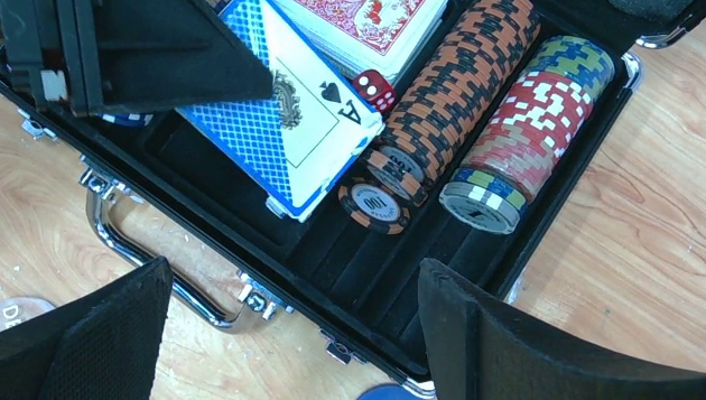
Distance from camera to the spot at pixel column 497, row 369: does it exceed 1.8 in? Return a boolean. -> True
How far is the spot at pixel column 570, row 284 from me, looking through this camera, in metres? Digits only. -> 0.274
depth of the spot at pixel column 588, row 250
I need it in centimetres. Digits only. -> 27.8
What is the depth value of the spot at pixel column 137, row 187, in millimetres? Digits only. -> 236
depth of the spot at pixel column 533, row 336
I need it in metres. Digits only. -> 0.089
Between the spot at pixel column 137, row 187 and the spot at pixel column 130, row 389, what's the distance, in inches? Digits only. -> 5.8
